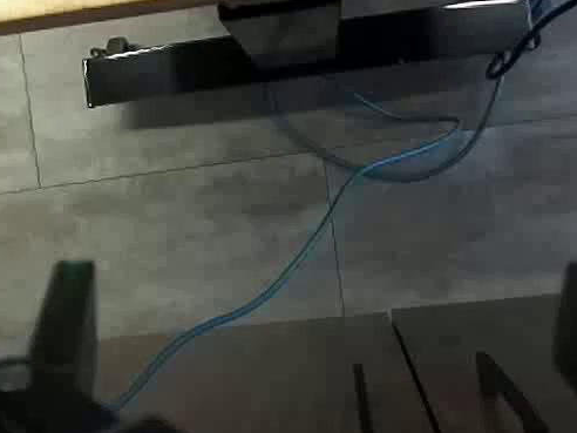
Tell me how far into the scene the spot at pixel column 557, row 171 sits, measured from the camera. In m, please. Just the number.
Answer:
1.359
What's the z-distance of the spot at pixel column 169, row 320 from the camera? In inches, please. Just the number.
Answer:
55.5
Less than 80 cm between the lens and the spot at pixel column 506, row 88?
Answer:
nope
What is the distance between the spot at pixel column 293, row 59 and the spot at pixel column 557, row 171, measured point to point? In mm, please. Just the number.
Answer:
451
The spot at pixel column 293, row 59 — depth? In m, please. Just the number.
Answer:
1.190
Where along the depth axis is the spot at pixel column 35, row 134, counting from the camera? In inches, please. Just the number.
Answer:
55.4
